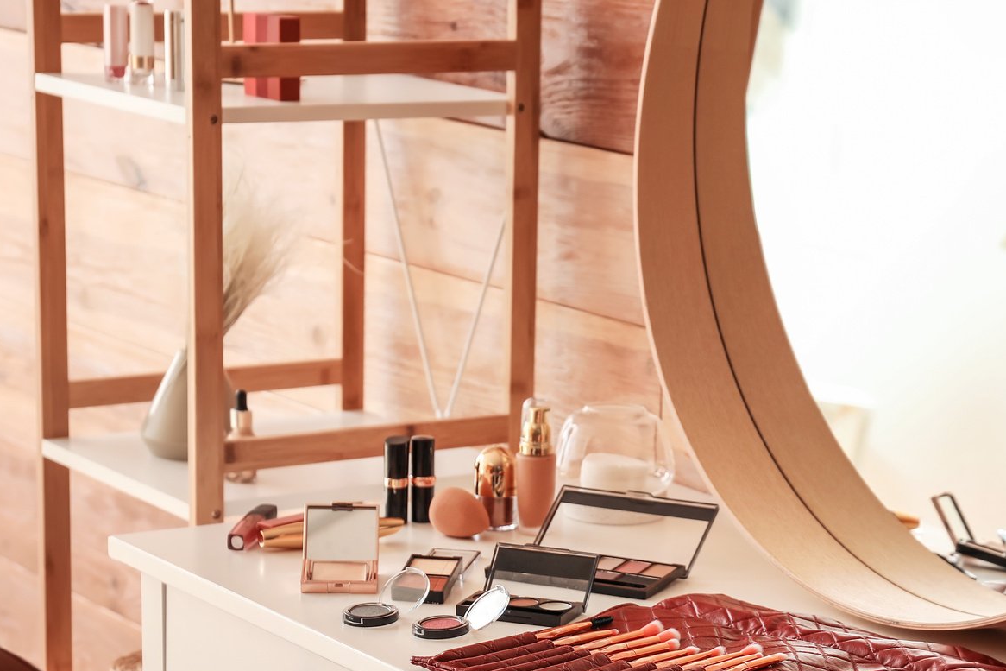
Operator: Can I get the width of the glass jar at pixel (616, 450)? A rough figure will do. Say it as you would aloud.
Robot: ten centimetres
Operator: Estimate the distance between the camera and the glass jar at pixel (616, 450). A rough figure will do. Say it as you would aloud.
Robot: two hundred fifty-six centimetres
